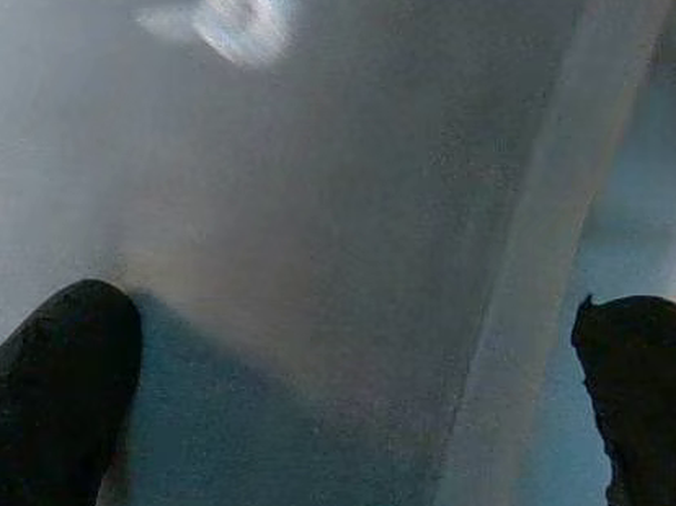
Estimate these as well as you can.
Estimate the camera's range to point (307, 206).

Its depth is about 100 mm.

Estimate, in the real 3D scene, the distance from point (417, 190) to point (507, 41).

Just about 30 mm.

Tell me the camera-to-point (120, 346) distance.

Around 93 mm.

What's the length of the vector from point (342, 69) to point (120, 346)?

Around 54 mm.

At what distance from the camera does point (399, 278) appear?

About 98 mm from the camera.

